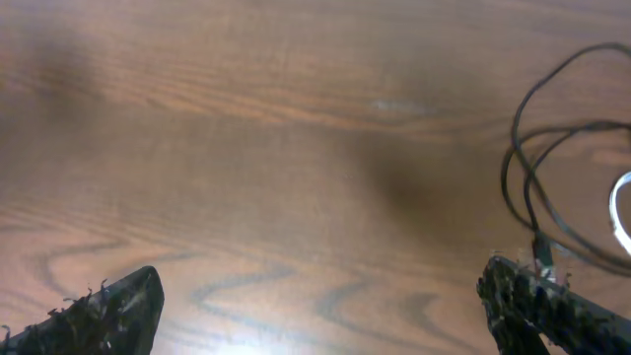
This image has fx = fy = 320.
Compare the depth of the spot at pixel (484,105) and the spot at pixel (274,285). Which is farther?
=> spot at pixel (484,105)
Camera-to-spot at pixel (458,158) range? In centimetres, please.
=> 38.9
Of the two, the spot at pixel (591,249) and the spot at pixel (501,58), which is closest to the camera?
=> spot at pixel (591,249)
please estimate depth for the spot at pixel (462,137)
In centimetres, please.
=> 39.8
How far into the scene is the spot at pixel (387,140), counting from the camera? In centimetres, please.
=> 40.1
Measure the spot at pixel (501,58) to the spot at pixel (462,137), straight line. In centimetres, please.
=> 13.9
